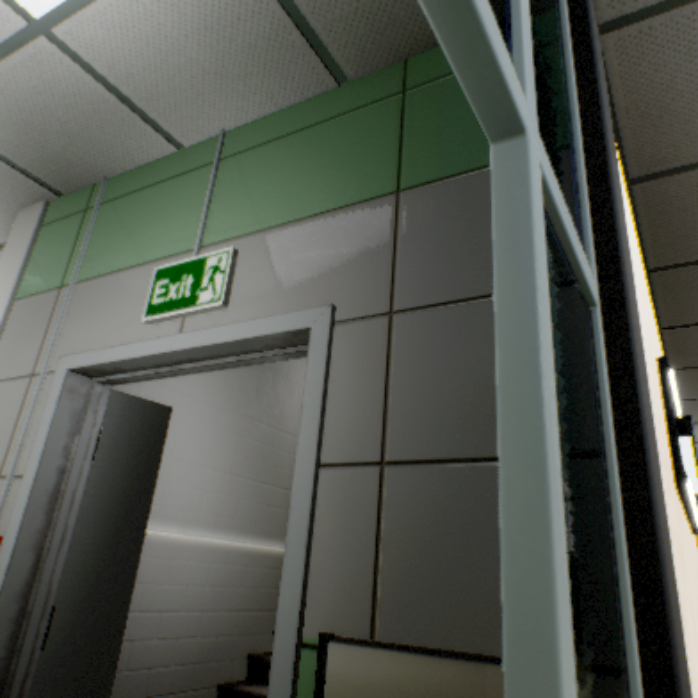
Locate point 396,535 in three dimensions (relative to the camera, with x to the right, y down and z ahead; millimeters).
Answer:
(136, 518, 1618)

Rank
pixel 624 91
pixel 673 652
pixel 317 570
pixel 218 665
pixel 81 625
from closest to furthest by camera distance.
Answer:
1. pixel 673 652
2. pixel 317 570
3. pixel 624 91
4. pixel 81 625
5. pixel 218 665

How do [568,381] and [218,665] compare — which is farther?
[218,665]

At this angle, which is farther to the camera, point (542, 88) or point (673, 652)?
point (542, 88)

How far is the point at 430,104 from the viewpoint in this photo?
217 centimetres

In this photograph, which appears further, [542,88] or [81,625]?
[81,625]

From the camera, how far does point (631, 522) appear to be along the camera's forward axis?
51.1 inches

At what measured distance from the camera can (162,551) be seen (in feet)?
13.4

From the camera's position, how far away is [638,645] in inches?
47.8

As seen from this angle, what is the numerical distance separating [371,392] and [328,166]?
104cm

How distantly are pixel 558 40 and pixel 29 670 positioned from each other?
312 centimetres

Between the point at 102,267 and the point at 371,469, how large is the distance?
6.45 ft

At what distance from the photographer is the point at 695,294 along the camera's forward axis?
393cm

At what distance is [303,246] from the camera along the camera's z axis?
88.2 inches

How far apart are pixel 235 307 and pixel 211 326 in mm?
137

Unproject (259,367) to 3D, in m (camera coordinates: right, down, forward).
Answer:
(-0.80, 0.16, 5.20)

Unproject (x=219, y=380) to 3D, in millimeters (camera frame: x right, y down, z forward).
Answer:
(-1053, 246, 4747)

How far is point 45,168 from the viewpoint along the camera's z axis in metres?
3.25

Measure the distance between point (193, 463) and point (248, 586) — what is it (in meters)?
1.18

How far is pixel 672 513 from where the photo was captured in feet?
7.83

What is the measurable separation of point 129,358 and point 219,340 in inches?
20.6

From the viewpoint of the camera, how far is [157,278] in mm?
2609

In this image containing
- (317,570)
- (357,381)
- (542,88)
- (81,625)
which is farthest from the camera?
(81,625)
